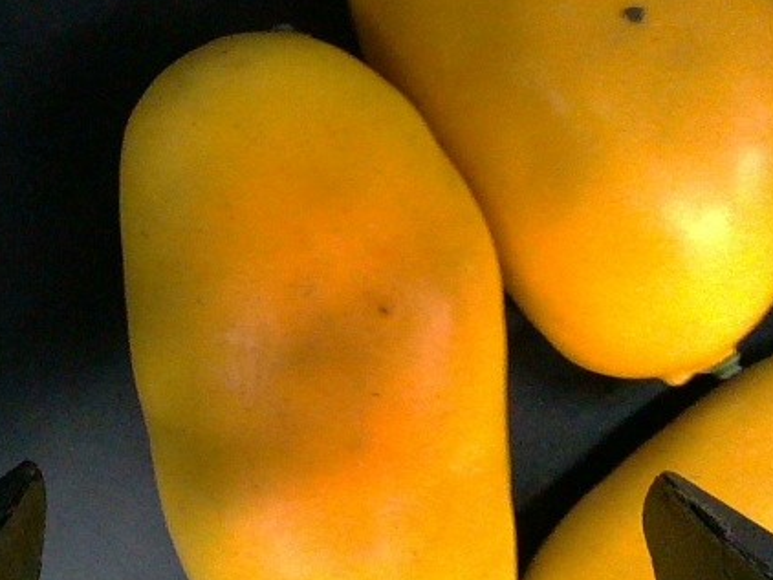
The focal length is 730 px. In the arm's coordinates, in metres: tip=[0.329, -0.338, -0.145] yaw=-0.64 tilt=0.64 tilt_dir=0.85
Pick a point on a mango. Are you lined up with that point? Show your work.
Mango: pixel (321, 379)
Where the gripper would land, going straight down: (339, 492)
Gap right in the image ~ -0.003 m
Gap up in the image ~ 0.016 m
Image right, in the arm's axes = (cos(yaw), sin(yaw)) = (cos(-0.64), sin(-0.64)) = (0.802, -0.597)
Image up, in the arm's axes = (-sin(yaw), cos(yaw)) = (0.597, 0.802)
Move = gap right * image right + gap up * image up = -0.003 * (0.802, -0.597) + 0.016 * (0.597, 0.802) = (0.007, 0.015) m
Goal = tip + move = (0.329, -0.338) + (0.007, 0.015) = (0.336, -0.323) m
Length of the move = sqrt(0.007**2 + 0.015**2) = 0.017 m
Lined up (within 0.02 m)? 0.017 < 0.02, so yes
